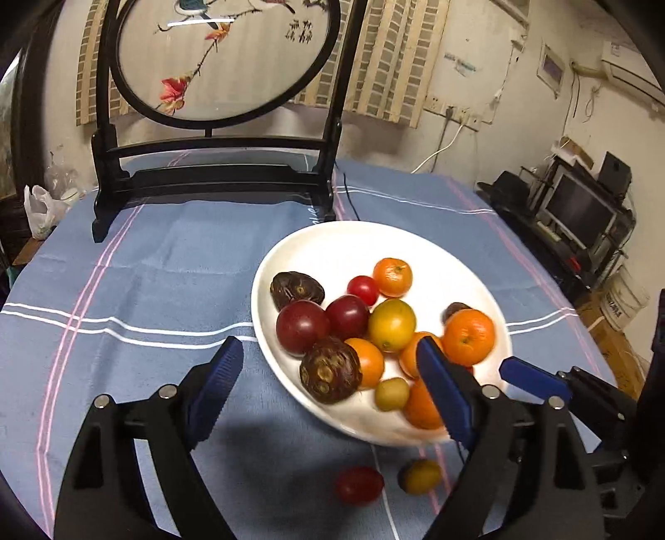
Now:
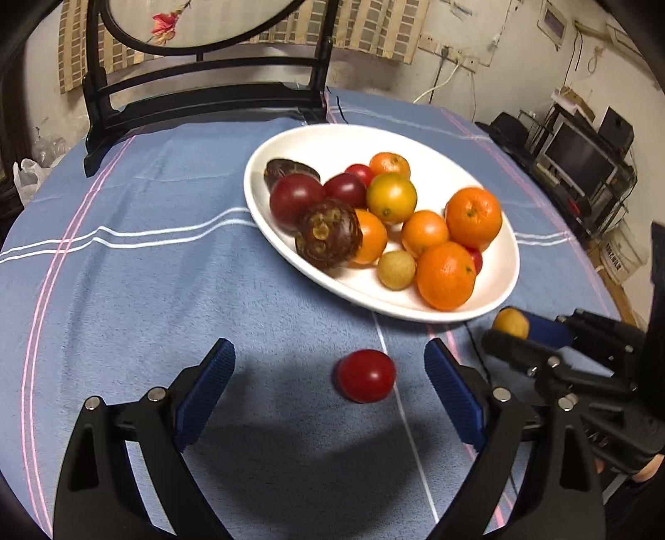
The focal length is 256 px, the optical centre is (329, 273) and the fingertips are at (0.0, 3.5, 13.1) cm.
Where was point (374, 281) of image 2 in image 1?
[371, 404]
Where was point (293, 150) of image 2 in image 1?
[299, 254]
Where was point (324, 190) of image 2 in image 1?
[328, 318]
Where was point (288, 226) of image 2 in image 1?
[292, 353]
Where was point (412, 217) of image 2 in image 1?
[410, 342]
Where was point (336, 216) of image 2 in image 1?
[339, 361]
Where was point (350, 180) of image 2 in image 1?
[354, 303]
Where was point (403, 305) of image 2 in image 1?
[397, 430]
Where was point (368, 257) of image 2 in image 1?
[366, 386]
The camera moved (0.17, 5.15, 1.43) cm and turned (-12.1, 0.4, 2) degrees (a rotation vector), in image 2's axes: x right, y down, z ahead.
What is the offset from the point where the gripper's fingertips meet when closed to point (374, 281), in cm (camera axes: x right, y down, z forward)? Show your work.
Same point in image 1: (371, 404)
Lens distortion: too large to triangulate
Estimated depth ≈ 17.2 cm
Right of the camera = (x − centre x) × depth / focal length = (374 − 329) × 17.2 / 256 = 3.0 cm
Down from the camera = (y − centre y) × depth / focal length = (281 − 273) × 17.2 / 256 = 0.5 cm
From the fingertips = (right, down, depth) − fingertips = (3.0, 0.5, 17.2) − (0.0, 3.5, 13.1) = (3.0, -3.0, 4.1) cm
Between the fingers? no
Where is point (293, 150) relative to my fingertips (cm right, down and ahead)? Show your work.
Same point in image 1: (299, 254)
Lens distortion: too large to triangulate
Estimated depth ≈ 23.5 cm
Right of the camera ≈ -3.6 cm
Down from the camera ≈ -12.3 cm
From the fingertips = (right, down, depth) − fingertips = (-3.6, -12.3, 23.5) − (0.0, 3.5, 13.1) = (-3.6, -15.8, 10.4) cm
Between the fingers? no
